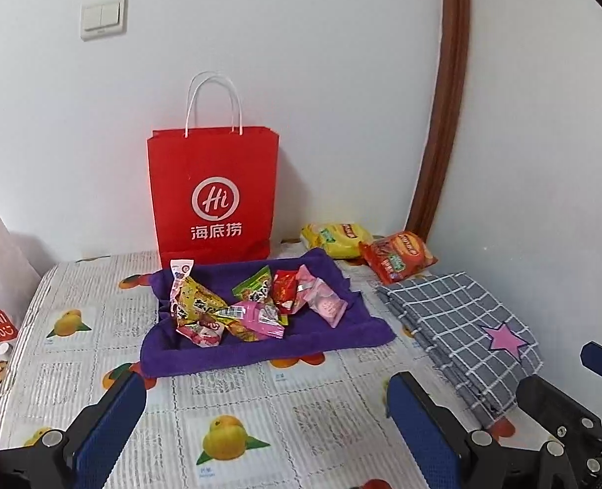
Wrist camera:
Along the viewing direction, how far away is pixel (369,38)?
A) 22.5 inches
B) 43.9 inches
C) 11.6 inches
A
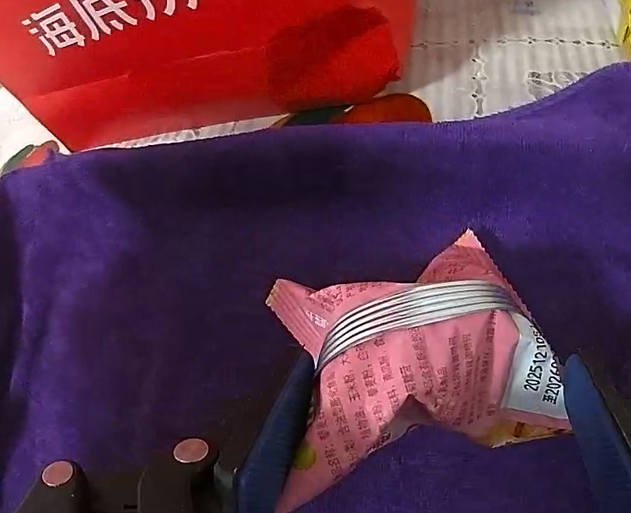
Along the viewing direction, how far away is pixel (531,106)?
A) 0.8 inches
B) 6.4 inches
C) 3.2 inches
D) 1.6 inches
B
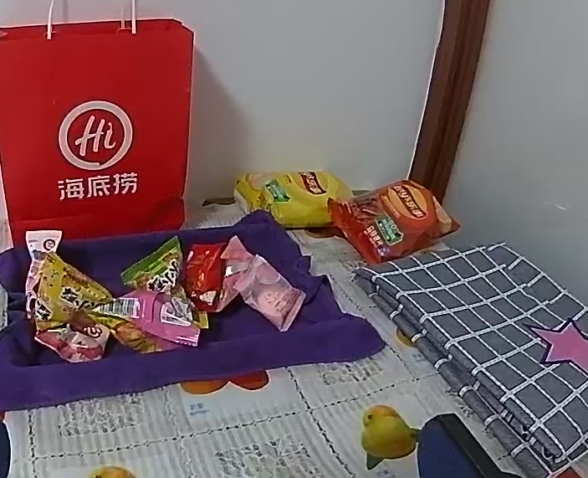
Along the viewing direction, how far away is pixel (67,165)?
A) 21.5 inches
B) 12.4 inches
A
